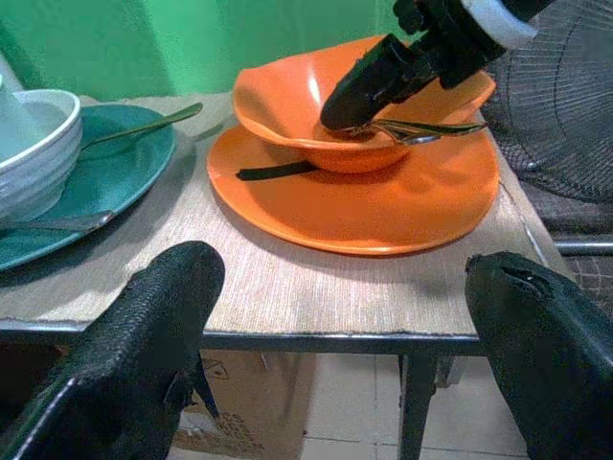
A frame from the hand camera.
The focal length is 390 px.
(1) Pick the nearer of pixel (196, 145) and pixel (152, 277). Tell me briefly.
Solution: Pixel (152, 277) is closer.
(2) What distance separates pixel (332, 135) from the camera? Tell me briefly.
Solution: Around 12.2 inches.
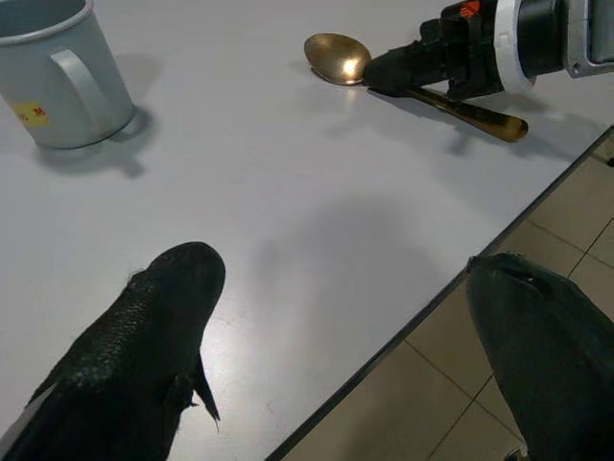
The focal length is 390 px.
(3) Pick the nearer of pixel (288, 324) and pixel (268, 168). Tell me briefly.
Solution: Pixel (288, 324) is closer.
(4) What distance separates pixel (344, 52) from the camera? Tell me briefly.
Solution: Around 12.5 inches.
